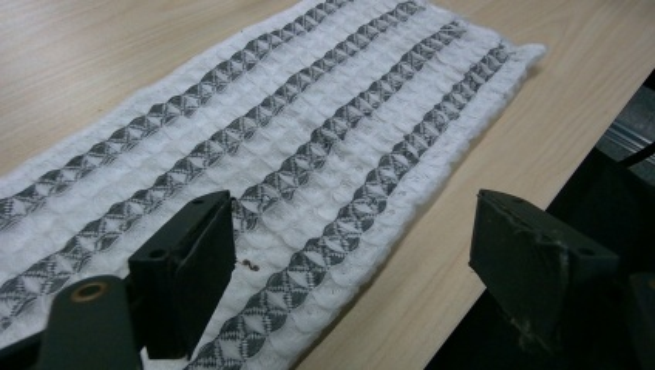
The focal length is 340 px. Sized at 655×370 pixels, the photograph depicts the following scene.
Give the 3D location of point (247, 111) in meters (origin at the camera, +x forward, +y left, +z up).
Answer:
(0.168, 0.040, 0.037)

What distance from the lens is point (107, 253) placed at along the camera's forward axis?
0.402 feet

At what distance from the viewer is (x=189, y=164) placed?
0.147 meters

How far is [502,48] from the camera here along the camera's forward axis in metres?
0.228

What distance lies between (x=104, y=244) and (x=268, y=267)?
0.061 m

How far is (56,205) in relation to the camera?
0.130 metres

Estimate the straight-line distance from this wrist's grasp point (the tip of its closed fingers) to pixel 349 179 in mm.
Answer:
41

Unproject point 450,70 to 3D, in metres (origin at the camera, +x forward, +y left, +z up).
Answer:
(0.209, -0.077, 0.072)

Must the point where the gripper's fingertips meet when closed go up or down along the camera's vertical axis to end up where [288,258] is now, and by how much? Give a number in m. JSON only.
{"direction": "down", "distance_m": 0.021}

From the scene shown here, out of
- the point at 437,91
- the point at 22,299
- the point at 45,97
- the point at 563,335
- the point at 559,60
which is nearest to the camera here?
the point at 563,335

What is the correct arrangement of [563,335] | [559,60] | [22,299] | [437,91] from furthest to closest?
[559,60]
[437,91]
[22,299]
[563,335]

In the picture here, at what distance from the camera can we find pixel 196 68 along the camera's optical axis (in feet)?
0.594

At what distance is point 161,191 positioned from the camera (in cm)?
13.8

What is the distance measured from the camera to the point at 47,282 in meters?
0.115

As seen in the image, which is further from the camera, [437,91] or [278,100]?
[437,91]

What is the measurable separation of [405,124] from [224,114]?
0.093 metres

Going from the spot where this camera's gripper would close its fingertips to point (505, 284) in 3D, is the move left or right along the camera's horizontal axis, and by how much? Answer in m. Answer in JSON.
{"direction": "right", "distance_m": 0.034}

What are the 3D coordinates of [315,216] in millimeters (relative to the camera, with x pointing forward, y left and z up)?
(140, 5, -13)

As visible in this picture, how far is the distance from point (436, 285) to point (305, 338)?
0.054 metres

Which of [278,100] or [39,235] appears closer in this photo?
[39,235]

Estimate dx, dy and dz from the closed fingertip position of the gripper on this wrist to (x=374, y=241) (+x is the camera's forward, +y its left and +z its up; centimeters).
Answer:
(2.4, -1.0, -1.5)

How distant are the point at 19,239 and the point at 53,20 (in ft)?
0.456

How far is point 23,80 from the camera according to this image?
16.2 cm

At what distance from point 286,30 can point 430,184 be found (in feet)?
0.437

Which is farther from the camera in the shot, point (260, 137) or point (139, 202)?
point (260, 137)

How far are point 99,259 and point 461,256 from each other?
0.457ft

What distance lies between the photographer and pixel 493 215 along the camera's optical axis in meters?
0.087
